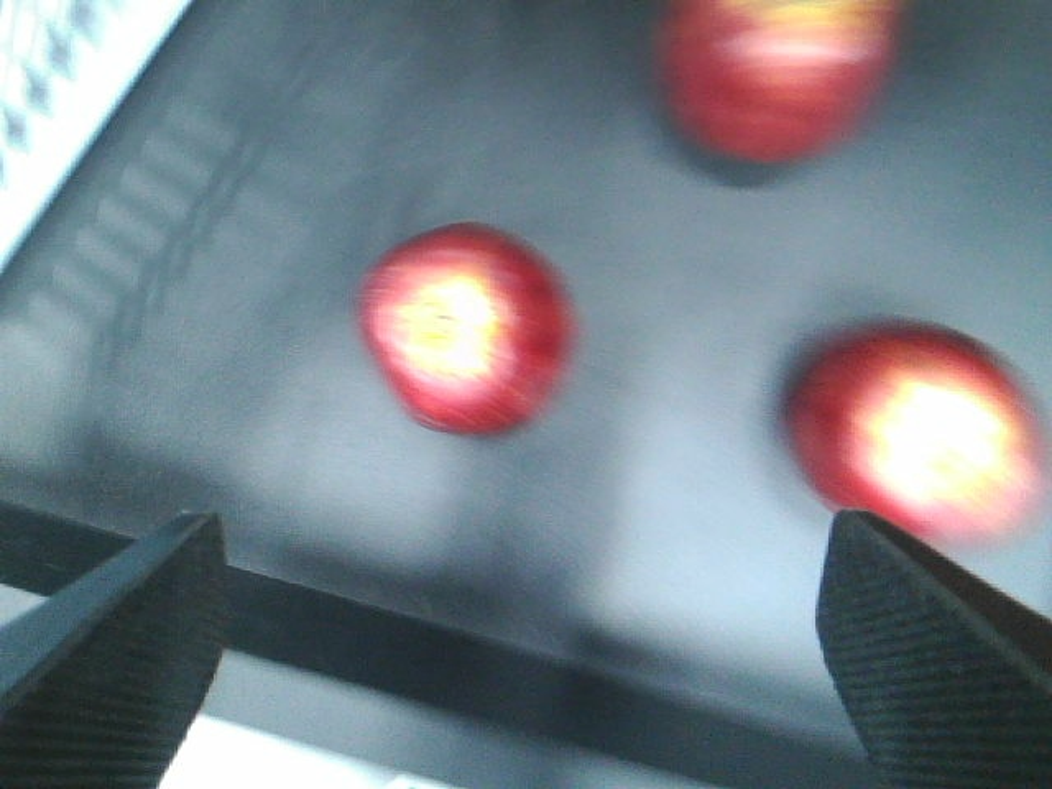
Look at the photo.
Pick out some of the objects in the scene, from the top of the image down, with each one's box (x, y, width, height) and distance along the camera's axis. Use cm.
shiny red apple: [658, 0, 246, 163], 26.5 cm
white plastic basket: [0, 0, 191, 271], 28.4 cm
shiny red apple: [358, 224, 216, 210], 24.4 cm
shiny red apple: [786, 322, 259, 220], 24.6 cm

